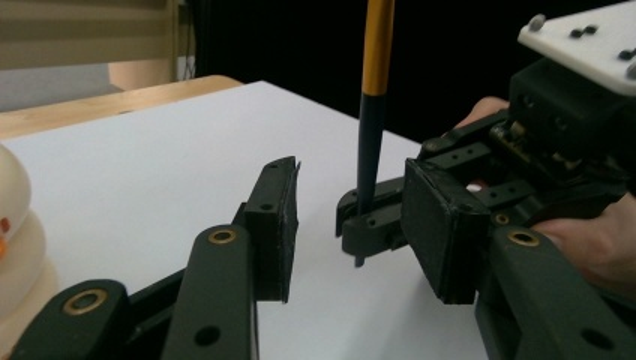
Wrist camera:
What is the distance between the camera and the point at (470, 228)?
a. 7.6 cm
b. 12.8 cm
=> a
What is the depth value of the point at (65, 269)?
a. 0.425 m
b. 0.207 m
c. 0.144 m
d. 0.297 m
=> b
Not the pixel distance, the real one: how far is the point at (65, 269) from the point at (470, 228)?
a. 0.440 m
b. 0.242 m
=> b
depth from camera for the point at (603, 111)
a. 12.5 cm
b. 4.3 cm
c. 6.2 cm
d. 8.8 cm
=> a
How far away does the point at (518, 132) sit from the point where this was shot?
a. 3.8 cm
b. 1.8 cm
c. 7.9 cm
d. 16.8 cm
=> d
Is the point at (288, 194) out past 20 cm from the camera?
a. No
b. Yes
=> a
